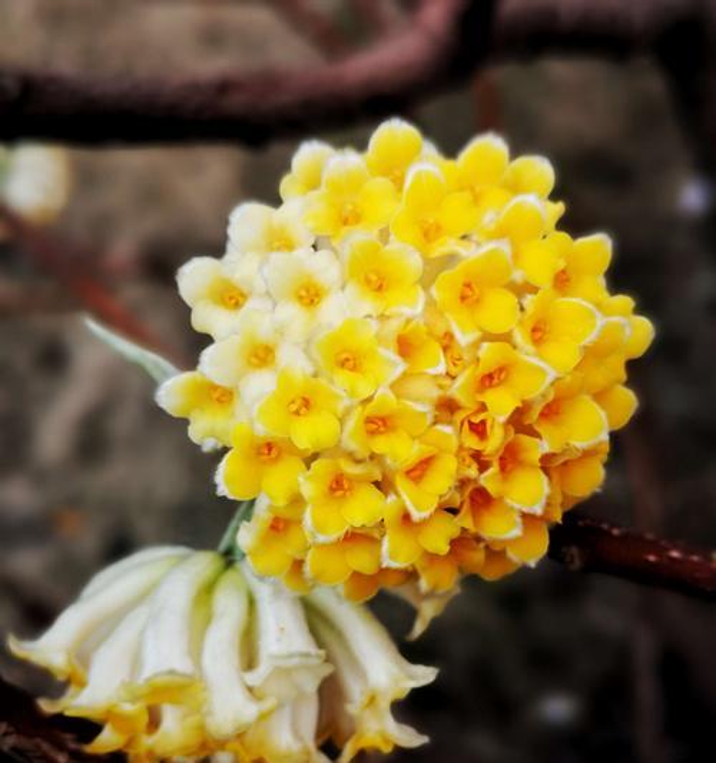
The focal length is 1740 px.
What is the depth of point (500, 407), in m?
0.165
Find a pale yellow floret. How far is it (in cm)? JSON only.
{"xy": [479, 295], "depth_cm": 16.9}
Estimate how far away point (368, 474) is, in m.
0.167
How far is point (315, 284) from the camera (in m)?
0.171
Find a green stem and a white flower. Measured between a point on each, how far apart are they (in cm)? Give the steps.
Green stem: at (232, 531), depth ~ 18.8 cm
White flower: at (222, 664), depth ~ 17.6 cm
Gap in the image plane ~ 1.2 cm
Depth gap = 18.8 - 17.6 = 1.2 cm
Distance = sqrt(gap in the image plane**2 + depth gap**2) = sqrt(1.2**2 + 1.2**2) = 1.7 cm
